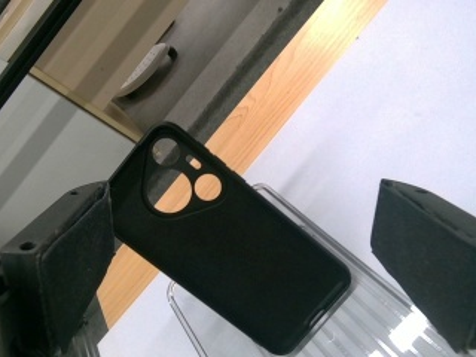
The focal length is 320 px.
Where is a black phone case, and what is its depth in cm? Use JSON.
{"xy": [226, 246], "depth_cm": 21.3}
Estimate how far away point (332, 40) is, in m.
0.353
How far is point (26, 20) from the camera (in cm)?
97.5
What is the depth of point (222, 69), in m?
1.480
